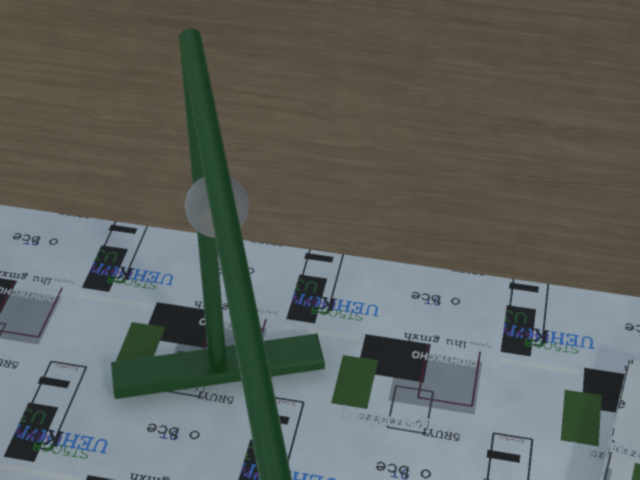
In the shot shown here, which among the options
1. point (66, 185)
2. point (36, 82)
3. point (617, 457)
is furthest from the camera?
point (36, 82)

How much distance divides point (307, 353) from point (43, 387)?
201mm

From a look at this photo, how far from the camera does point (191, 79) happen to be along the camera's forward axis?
717 millimetres

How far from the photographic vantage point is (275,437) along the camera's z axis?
53.9 cm

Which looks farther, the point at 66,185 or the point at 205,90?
the point at 66,185

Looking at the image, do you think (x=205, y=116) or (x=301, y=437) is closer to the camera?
(x=205, y=116)

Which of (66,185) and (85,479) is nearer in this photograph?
(85,479)

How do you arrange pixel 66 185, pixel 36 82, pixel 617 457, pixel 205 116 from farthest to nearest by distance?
pixel 36 82
pixel 66 185
pixel 617 457
pixel 205 116

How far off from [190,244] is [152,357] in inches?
5.36

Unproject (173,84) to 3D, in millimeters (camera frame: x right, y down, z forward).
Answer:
(-273, -289, 2361)

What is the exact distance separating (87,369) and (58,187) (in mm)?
1229

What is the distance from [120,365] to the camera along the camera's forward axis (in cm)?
96.0

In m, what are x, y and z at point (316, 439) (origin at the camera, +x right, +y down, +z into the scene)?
(-0.003, 0.146, 0.926)

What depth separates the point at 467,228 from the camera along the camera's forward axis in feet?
6.85

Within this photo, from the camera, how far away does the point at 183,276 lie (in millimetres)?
1043

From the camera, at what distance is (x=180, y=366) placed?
0.96 m

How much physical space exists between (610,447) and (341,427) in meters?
0.19

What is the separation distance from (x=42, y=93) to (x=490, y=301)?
150.3 centimetres

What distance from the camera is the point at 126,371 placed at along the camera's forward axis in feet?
3.14

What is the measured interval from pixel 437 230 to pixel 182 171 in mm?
454

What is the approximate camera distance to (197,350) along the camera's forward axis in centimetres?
97.1

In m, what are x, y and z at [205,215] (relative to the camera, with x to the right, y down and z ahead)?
(-0.061, -0.013, 0.672)

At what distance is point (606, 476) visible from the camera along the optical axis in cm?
87.2
